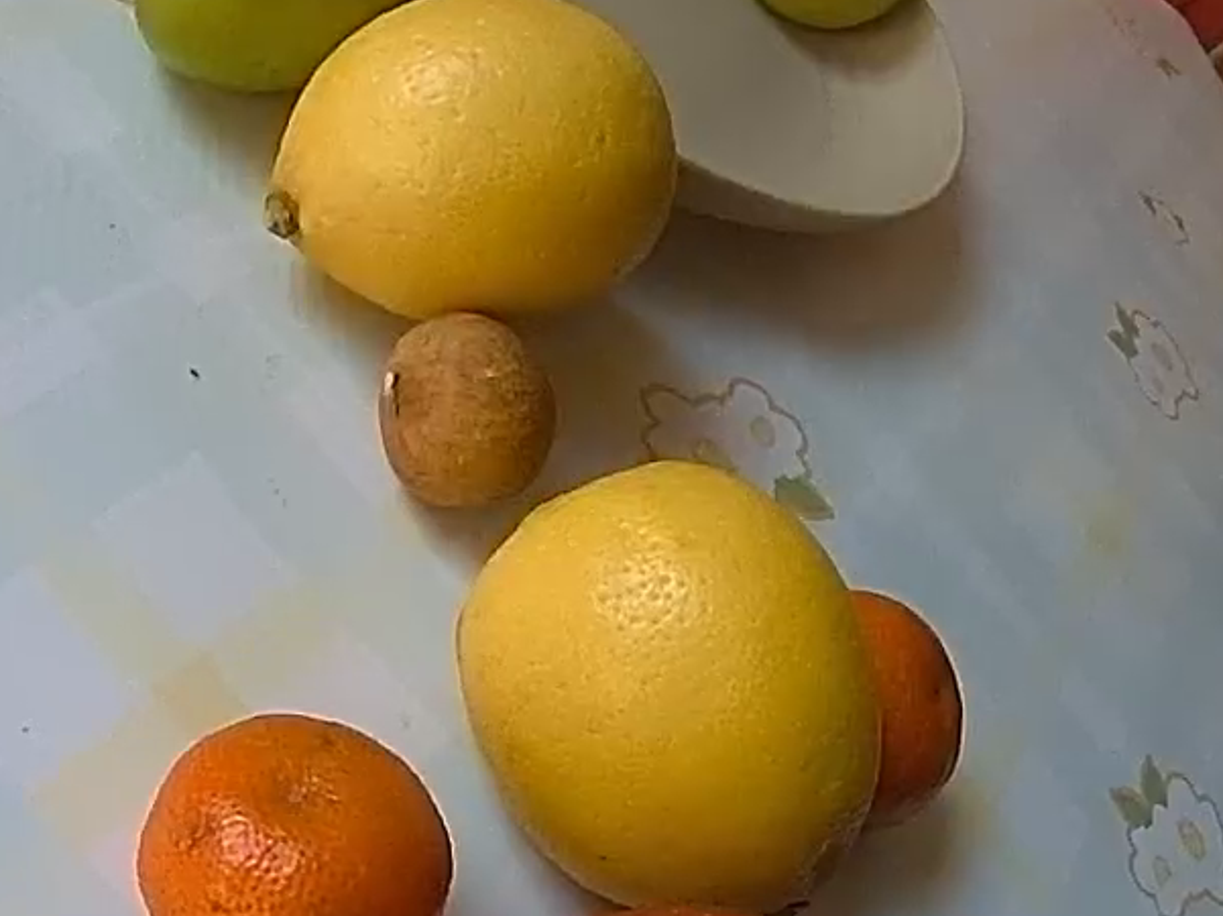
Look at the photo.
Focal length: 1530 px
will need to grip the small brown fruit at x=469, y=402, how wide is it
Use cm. 2.6
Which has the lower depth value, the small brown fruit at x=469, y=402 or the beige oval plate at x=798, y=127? small brown fruit
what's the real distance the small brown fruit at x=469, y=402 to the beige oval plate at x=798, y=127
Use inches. 6.8
